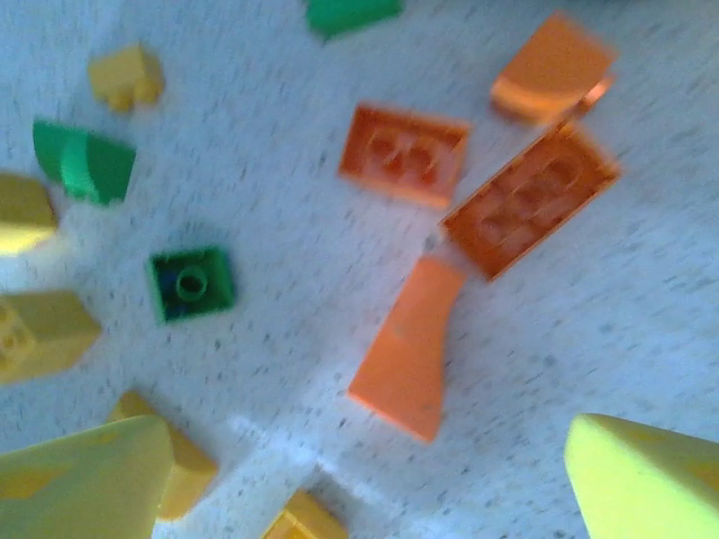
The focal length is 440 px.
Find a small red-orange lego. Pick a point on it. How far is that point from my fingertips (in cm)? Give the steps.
Where the fingertips would meet: at (367, 437), depth ≈ 9.3 cm
Small red-orange lego: at (402, 154), depth ≈ 18.0 cm
Ahead = object depth − fingertip depth = 18.0 − 9.3 = 8.7 cm
Right of the fingertips ≈ 1.6 cm
Down from the fingertips ≈ -8.4 cm
Straight-line distance = √(ahead² + right² + down²) = √(8.7² + 1.6² + (-8.4)²) = 12.2 cm
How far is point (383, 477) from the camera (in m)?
0.202
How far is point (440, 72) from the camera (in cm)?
19.6
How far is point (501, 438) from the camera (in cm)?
19.1
